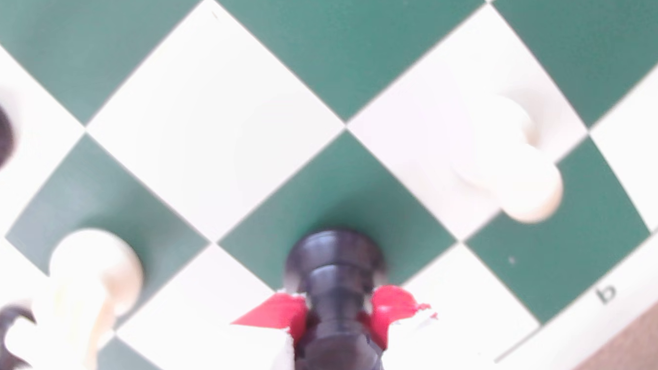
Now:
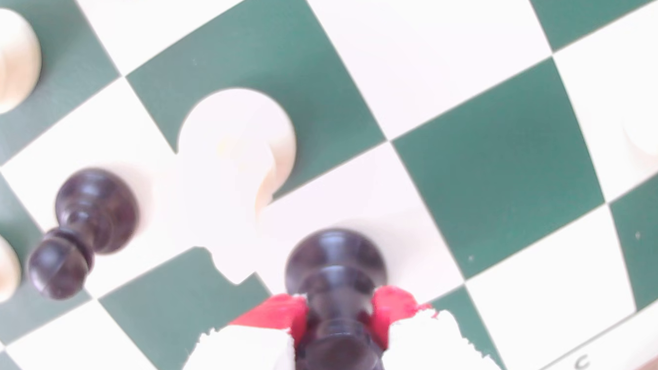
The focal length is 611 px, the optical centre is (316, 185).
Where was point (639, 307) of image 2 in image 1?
[543, 322]
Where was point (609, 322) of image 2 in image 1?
[513, 341]
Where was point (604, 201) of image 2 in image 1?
[456, 241]
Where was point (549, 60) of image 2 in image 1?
[348, 132]
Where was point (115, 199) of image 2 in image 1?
hidden
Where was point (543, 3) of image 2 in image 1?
[323, 80]
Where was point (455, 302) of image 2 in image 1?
hidden
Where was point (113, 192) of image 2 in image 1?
hidden
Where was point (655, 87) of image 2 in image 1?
[479, 120]
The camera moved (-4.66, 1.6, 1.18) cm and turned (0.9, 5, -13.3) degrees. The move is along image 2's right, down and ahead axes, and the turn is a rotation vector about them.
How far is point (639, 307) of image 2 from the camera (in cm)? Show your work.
In image 1: (543, 322)
Lens distortion: too large to triangulate
Depth by eye ≈ 13.1 cm
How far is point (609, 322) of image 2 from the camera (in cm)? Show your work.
In image 1: (513, 341)
Lens distortion: too large to triangulate
Depth by eye ≈ 13.2 cm
